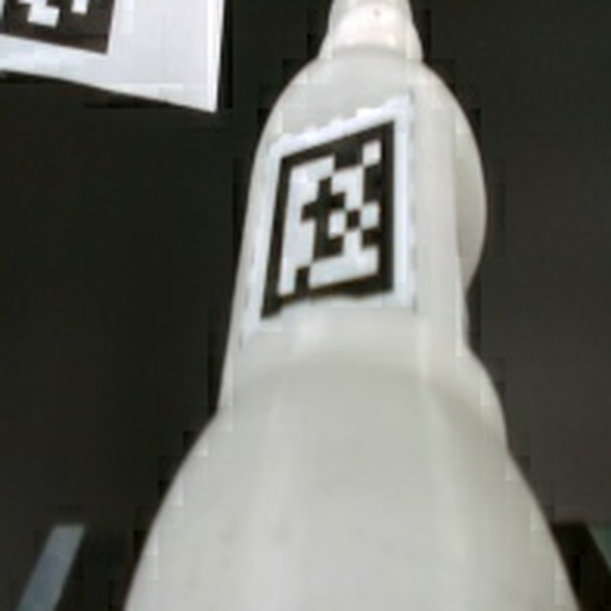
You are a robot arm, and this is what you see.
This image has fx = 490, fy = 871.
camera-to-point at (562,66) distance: 9.9 inches
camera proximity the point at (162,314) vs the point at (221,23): The point at (162,314)
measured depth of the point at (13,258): 7.5 inches
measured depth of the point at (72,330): 7.4 inches
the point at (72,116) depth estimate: 8.3 inches
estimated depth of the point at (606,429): 7.9 inches
